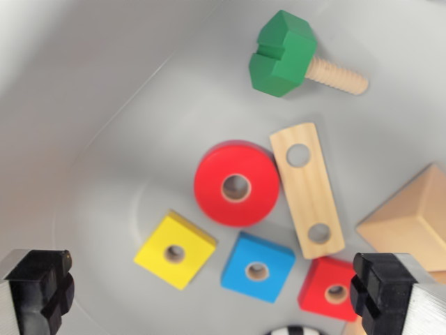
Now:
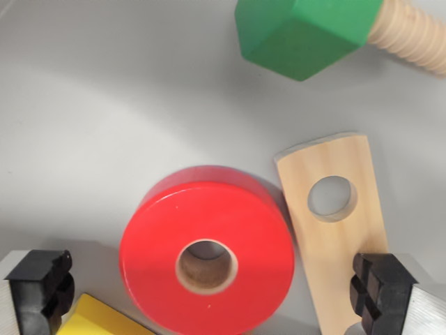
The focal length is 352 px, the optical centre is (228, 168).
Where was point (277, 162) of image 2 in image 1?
[270, 137]
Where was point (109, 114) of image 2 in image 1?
[187, 114]
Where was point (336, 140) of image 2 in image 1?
[299, 125]
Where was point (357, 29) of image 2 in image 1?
[298, 79]
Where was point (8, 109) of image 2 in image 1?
[141, 112]
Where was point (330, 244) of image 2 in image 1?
[298, 180]
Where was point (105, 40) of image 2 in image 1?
[188, 79]
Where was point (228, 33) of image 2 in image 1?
[245, 74]
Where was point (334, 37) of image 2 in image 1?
[289, 82]
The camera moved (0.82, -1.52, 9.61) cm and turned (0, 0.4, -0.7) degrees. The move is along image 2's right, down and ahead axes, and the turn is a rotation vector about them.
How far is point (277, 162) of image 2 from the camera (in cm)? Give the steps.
Match in image 1: (270, 137)
Lens distortion: small
With the camera's turn undone = (270, 137) rotated by (0, -0.4, 0.7) degrees = (268, 138)
Disparity in y = 138 - 162 = -24 px
Pixels from centre = 138 - 168 = -30 px
Depth = (focal length * move down - pixels from centre * move ahead) / disparity = (352 * (-1.52) - (-30) * 9.61) / (-24) = (-535.04 - (-288.3)) / (-24) = -246.74 / (-24) = 10.3 cm
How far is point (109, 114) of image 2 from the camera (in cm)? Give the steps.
Match in image 1: (187, 114)
Lens distortion: small
With the camera's turn undone = (187, 114) rotated by (0, -0.4, 0.7) degrees = (185, 113)
Disparity in x = 185 - 109 = 76 px
Pixels from centre = 185 - 228 = -43 px
Depth = (focal length * move right - pixels from centre * move ahead) / disparity = (352 * 0.82 - (-43) * 9.61) / 76 = (288.64 - (-413.23)) / 76 = 701.87 / 76 = 9.2 cm
